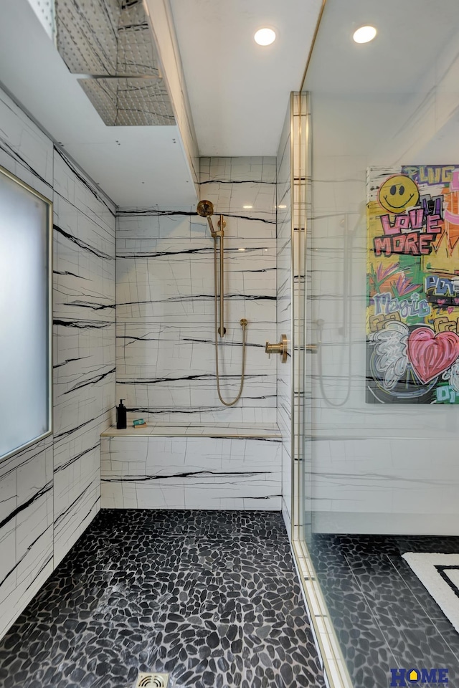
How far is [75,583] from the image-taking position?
1529 millimetres

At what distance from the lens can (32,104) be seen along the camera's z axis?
1334 millimetres

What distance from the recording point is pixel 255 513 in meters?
2.15

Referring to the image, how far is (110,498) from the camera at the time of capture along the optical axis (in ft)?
7.23

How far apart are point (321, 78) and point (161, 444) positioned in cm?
205

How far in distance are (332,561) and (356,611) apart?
277 millimetres

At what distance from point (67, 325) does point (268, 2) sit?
1.60m

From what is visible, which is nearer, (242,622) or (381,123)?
(381,123)

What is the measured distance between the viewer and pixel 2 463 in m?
1.23

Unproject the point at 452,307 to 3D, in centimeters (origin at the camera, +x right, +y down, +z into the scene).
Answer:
(34, -5, 53)

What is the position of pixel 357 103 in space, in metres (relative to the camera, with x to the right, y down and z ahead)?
(0.37, -0.70, 1.03)

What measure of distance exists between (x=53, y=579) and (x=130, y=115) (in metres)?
1.99

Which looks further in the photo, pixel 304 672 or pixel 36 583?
pixel 36 583

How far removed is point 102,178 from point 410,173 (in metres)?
1.85

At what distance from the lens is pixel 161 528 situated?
1.97m

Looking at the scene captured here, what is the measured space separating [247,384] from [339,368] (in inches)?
53.2

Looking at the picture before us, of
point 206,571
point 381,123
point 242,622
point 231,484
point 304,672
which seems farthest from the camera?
point 231,484

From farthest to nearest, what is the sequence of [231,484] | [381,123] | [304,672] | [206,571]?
[231,484] > [206,571] > [304,672] > [381,123]

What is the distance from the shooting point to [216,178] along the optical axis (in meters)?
2.50

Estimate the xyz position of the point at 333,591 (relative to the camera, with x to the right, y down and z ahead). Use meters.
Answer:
(0.35, 0.83, 1.17)

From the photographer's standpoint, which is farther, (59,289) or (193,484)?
(193,484)

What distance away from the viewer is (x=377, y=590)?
0.79 meters

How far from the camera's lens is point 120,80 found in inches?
46.5
